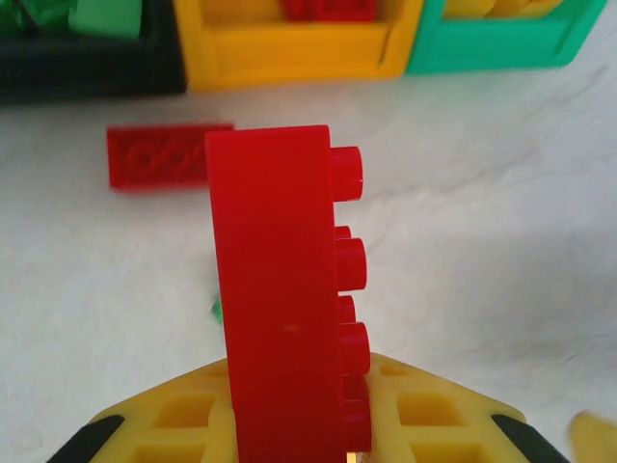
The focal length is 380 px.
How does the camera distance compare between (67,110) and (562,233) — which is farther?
(562,233)

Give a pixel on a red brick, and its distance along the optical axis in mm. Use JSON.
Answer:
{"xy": [275, 289], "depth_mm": 55}

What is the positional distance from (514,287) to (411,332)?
0.082m

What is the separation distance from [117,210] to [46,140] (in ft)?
0.172

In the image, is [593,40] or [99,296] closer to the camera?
[99,296]

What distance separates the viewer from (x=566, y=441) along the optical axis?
0.829 ft

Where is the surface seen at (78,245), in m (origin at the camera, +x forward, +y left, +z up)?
(0.200, 0.119, -0.007)

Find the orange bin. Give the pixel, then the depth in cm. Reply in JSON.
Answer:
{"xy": [289, 60], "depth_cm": 19.3}

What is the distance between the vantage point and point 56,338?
7.63 inches

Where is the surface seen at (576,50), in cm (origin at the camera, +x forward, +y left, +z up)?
(23.7, -17.4, 11.5)

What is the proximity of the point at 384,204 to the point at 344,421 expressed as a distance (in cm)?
19.0

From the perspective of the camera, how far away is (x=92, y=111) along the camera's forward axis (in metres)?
0.207

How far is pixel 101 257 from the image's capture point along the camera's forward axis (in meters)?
0.202

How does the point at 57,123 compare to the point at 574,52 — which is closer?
the point at 57,123

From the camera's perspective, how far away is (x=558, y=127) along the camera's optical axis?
27.5 centimetres

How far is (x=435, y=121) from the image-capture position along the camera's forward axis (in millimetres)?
253

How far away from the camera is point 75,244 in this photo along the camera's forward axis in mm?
200

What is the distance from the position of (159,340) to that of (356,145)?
0.535 ft

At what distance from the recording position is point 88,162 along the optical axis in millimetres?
205
